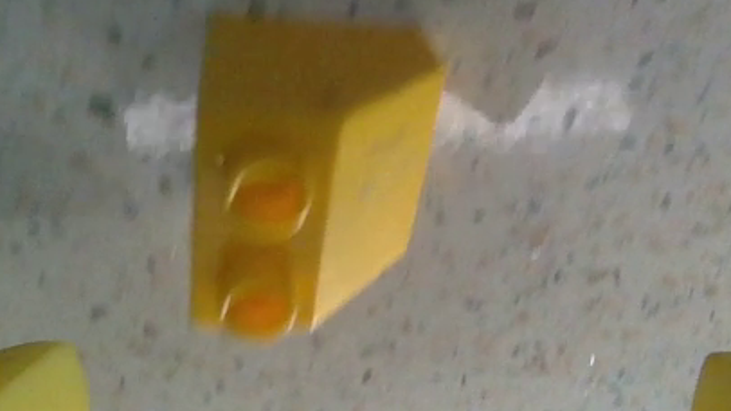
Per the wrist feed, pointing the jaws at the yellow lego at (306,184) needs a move up.
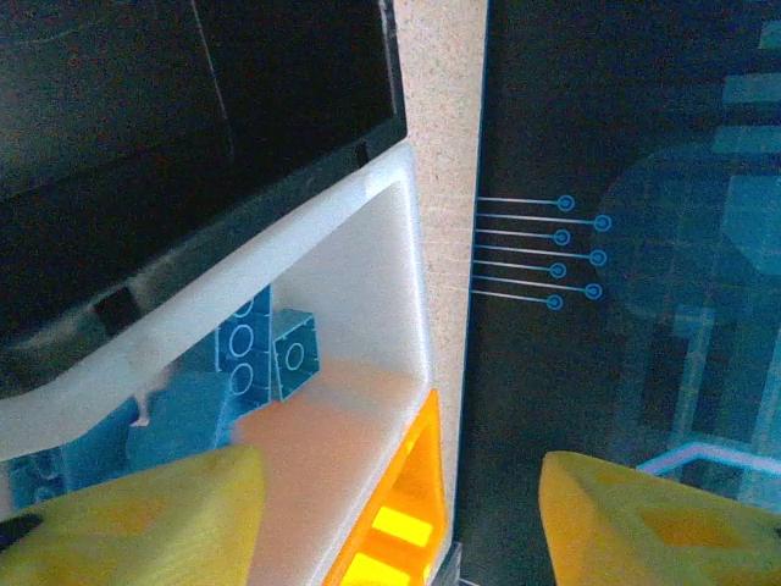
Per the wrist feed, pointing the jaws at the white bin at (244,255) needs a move up.
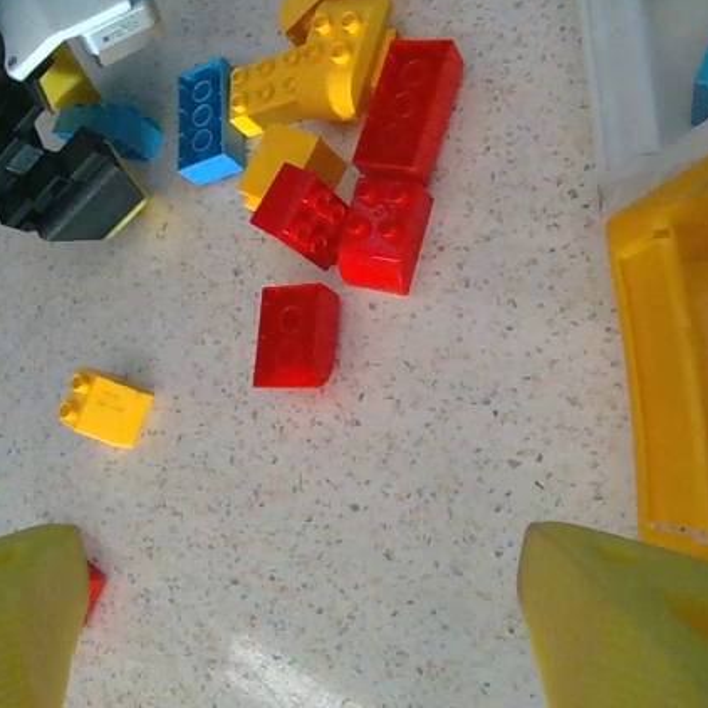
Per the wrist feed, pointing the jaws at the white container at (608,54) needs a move up.
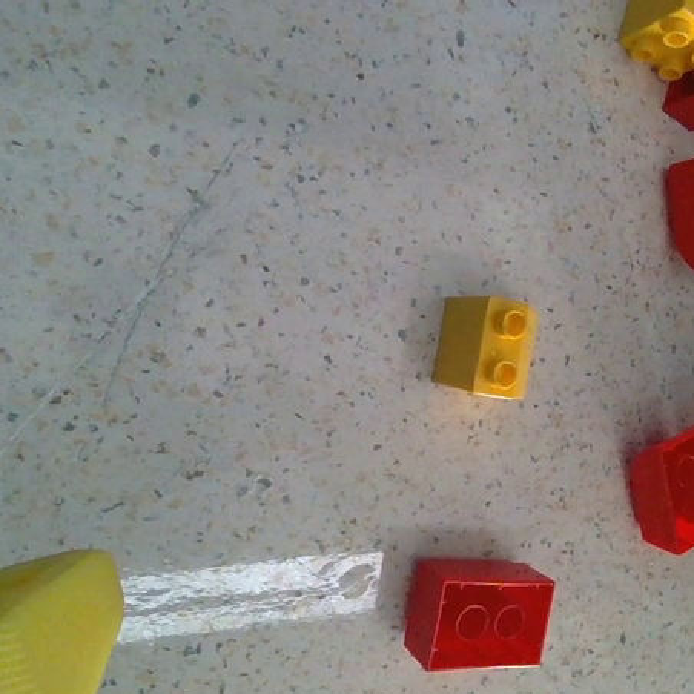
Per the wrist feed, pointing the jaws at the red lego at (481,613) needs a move down.
